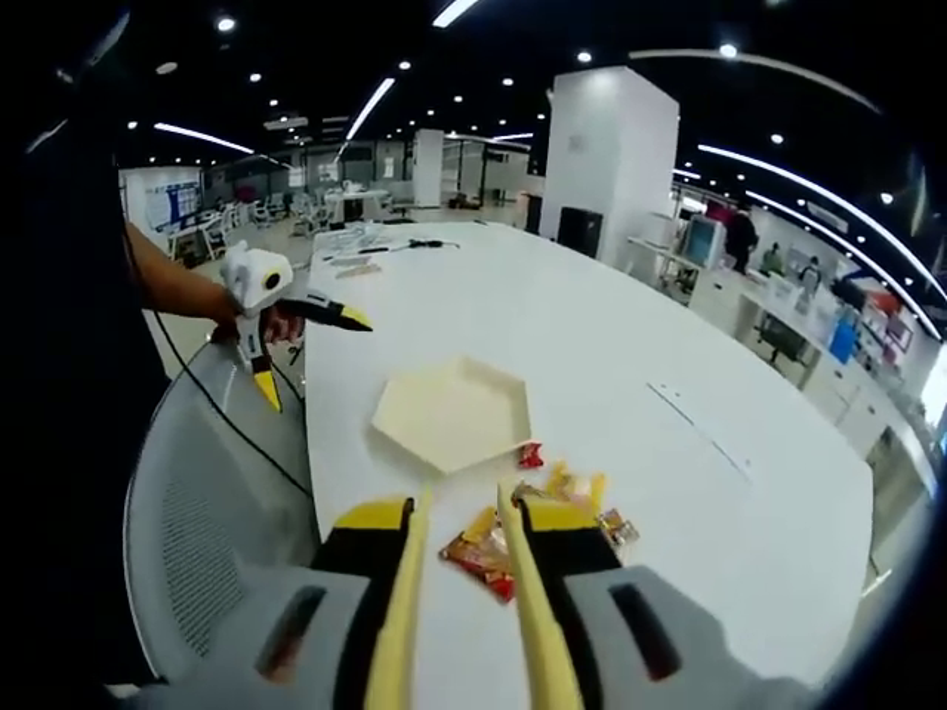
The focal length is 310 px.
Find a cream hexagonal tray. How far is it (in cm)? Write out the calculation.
Position in the image: (459, 413)
Edges: (386, 435), (525, 394)
Span in the image = √((525 − 386)² + (435 − 394)²) = 145 px
True span ≈ 20.2 cm
Depth = focal length × true span / span in the image = 310 × 20.2 / 145 = 43.2 cm
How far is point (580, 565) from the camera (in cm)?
6.4
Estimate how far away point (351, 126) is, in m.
4.703
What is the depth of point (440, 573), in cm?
24.8
